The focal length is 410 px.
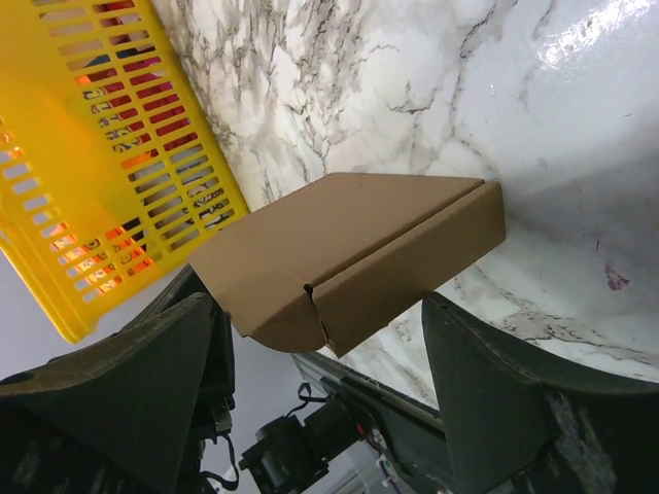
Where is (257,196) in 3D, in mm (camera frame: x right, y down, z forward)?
(-83, -59, 450)

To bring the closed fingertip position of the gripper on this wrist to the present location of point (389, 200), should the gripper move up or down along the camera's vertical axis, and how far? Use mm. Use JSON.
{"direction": "up", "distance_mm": 40}

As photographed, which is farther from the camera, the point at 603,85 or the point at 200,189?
the point at 200,189

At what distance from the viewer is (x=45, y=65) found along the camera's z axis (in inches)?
15.69

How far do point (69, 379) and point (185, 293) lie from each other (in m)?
0.16

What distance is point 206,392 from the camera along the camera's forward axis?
0.774 ft

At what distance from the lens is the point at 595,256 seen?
128 mm

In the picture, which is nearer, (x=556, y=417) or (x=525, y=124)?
(x=556, y=417)

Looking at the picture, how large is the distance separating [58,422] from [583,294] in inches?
5.97

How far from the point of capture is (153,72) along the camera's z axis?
1.480ft

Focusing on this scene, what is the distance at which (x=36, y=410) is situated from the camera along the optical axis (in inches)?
2.39

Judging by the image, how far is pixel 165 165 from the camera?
0.46 m

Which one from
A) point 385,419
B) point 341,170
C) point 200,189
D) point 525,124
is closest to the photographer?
point 525,124

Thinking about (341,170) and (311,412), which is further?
(311,412)

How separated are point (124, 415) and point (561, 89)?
0.453 feet

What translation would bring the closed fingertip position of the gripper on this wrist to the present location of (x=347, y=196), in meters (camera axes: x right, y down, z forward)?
(0.014, -0.046, 0.050)

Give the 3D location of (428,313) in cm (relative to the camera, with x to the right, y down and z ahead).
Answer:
(3.3, 2.2, 13.7)

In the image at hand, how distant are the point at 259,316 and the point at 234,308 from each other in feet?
0.06

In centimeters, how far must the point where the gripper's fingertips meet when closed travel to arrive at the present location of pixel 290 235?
4.0

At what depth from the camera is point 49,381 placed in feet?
0.24

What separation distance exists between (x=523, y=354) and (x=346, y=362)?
1.323 ft

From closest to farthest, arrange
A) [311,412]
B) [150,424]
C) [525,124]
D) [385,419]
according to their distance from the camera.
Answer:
[150,424] → [525,124] → [385,419] → [311,412]

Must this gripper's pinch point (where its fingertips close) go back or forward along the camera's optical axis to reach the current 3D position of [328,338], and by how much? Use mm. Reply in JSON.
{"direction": "back", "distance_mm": 19}

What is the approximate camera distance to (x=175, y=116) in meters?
0.46

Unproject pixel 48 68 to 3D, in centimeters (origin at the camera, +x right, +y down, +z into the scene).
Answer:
(-28.4, -18.1, 40.0)

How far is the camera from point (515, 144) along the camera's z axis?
0.440 ft

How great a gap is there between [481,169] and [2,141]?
44.3 cm
